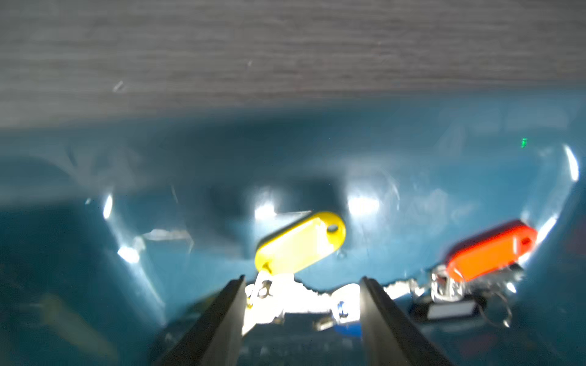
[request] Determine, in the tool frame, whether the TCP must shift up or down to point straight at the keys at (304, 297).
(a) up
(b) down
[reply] (b)
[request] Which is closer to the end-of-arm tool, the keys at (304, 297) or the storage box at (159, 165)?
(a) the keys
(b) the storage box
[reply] (a)
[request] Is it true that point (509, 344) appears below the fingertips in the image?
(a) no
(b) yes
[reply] (b)
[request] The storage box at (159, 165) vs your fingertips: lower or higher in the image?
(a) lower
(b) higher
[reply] (b)
